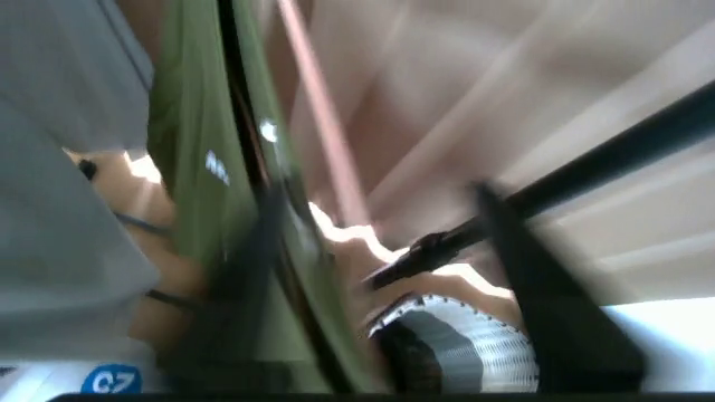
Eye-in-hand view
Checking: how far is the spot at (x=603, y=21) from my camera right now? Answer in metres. Seen from the camera, the spot at (x=603, y=21) lies at a depth of 0.396 m.
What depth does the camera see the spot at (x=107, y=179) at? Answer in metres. In camera coordinates, the spot at (x=107, y=179) has a depth of 0.935 m.
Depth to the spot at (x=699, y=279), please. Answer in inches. The distance from the camera to the spot at (x=699, y=279) is 29.4 in.
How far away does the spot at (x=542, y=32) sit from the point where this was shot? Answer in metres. The spot at (x=542, y=32) sits 0.423 m from the camera.
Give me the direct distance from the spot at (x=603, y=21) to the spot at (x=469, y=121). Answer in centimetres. The 3D distance between the spot at (x=603, y=21) and the spot at (x=469, y=121) comes to 23.0 cm.
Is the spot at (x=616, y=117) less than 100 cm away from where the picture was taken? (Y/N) Y
